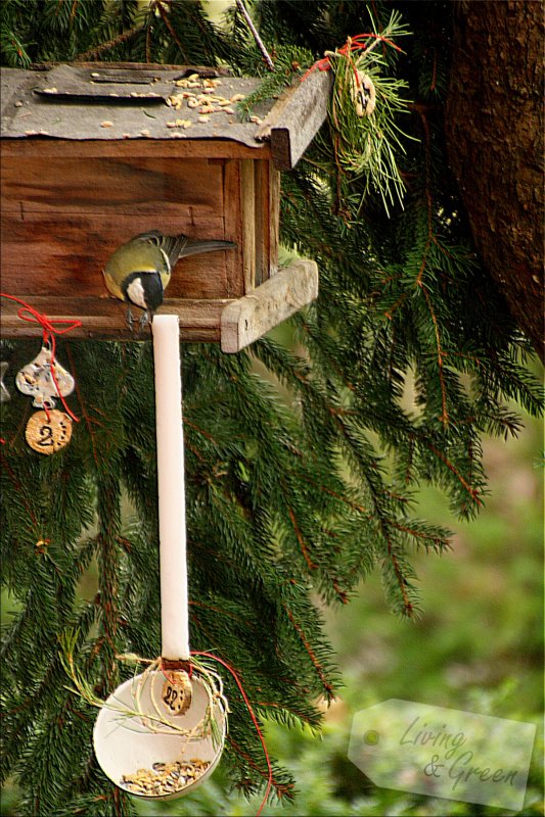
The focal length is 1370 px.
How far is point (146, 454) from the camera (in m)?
1.558
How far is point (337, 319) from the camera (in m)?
1.630
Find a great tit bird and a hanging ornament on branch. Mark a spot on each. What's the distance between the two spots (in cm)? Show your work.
Great tit bird: at (150, 269), depth ≈ 117.1 cm
Hanging ornament on branch: at (366, 112), depth ≈ 123.0 cm
Gap across the image ≈ 23.8 cm
Depth gap = 123.0 - 117.1 = 5.9 cm
Straight-line distance = √(gap across the image² + depth gap²) = √(23.8² + 5.9²) = 24.5 cm
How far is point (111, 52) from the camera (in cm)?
149.2
